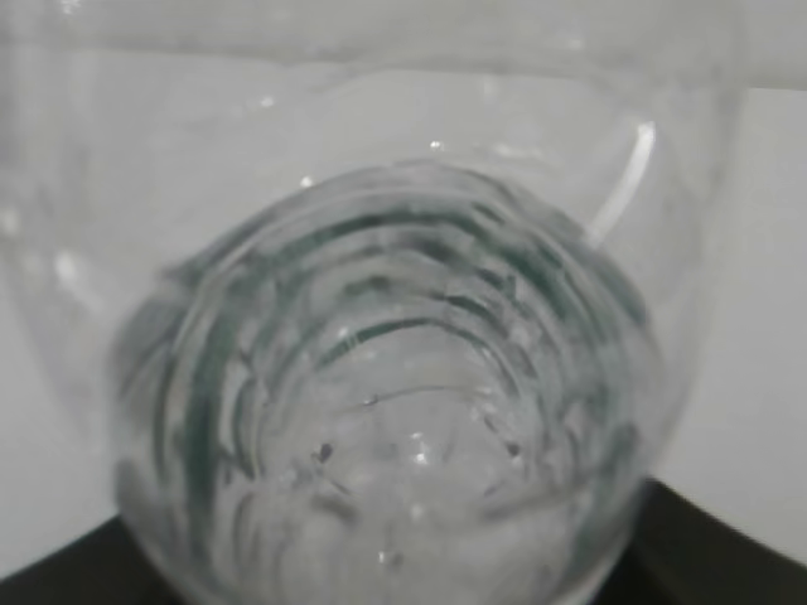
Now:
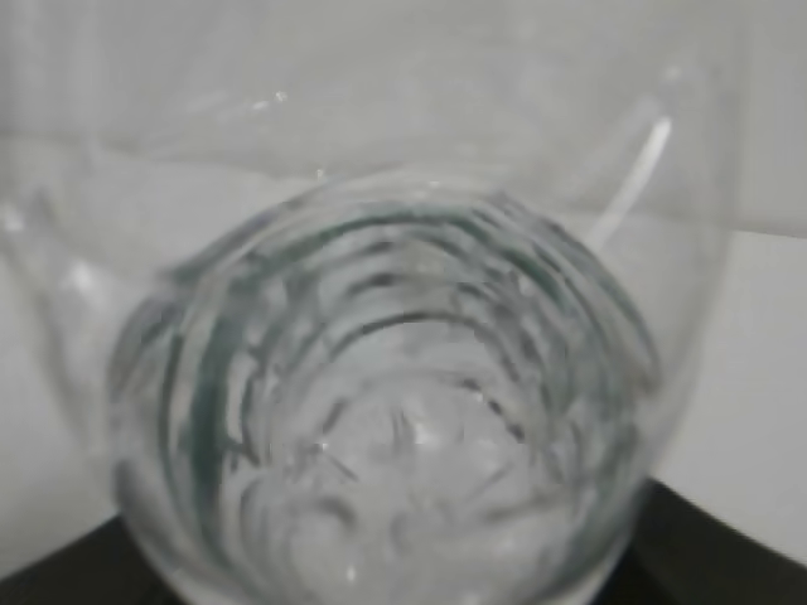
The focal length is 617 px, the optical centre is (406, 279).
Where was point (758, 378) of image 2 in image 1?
out of view
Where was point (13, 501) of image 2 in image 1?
[5, 421]
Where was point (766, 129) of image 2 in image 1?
out of view
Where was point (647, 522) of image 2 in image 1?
on the gripper
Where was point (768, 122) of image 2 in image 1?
out of view
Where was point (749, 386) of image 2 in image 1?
out of view
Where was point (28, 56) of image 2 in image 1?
out of view
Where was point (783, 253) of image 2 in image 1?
out of view
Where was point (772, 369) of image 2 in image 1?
out of view
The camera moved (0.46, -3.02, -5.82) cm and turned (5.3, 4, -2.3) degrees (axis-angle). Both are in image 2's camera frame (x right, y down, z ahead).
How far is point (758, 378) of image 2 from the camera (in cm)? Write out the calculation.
In image 1: out of view, so can't triangulate
Estimated depth ≈ 36.9 cm
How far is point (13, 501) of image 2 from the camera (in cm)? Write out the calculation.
In image 1: (5, 421)
Lens distortion: small
With the camera's turn undone = (5, 421) rotated by (-5.3, -4, 2.3) degrees = (-78, 473)
Shift in x = -78 - 13 = -91 px
Pixels from centre = -78 - 406 = -484 px
Depth = (focal length × move right - pixels from centre × move ahead) / shift = (617 × 0.46 - (-484) × (-5.82)) / (-91) = (283.82 - 2816.88) / (-91) = -2533.06 / (-91) = 27.8 cm
